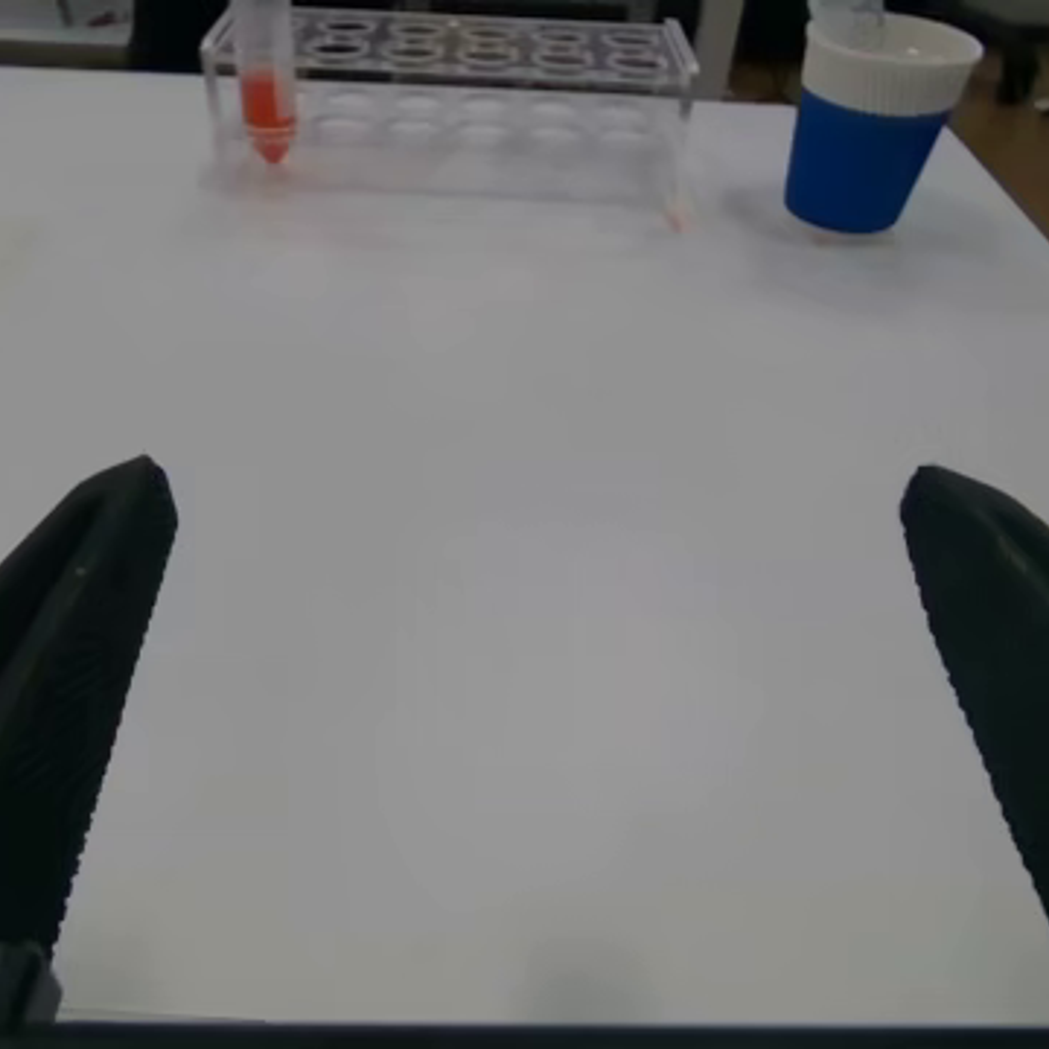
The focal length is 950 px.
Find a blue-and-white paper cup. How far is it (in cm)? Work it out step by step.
Position in the image: (878, 97)
Opposite edges: (799, 113), (940, 133)
Apparent span = sqrt((940 - 799)**2 + (133 - 113)**2) = 142 px
True span ~ 6.5 cm
Depth = focal length * true span / apparent span = 950 * 6.5 / 142 = 43.5 cm
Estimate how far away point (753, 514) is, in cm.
33.2
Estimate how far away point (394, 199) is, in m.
0.501
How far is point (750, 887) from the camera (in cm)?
23.6
